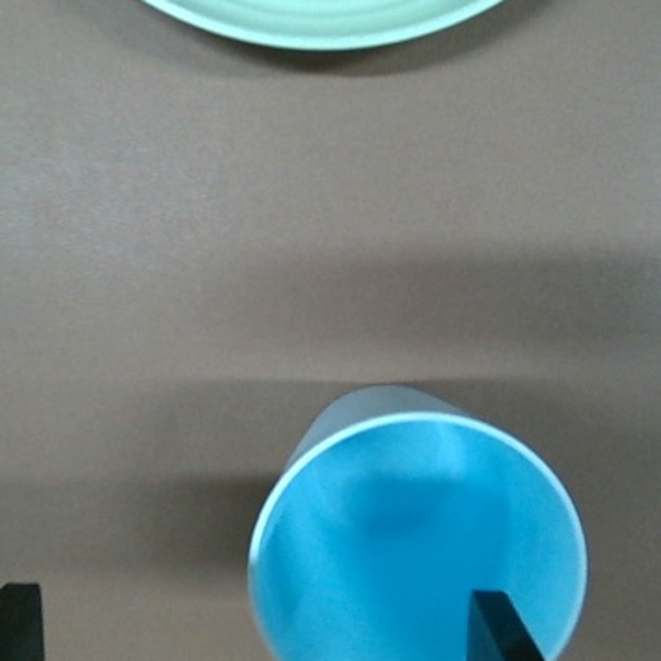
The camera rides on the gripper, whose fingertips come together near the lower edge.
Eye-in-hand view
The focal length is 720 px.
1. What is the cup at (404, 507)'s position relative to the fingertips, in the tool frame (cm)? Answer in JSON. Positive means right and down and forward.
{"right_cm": 4.5, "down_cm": -0.4, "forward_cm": 8.2}
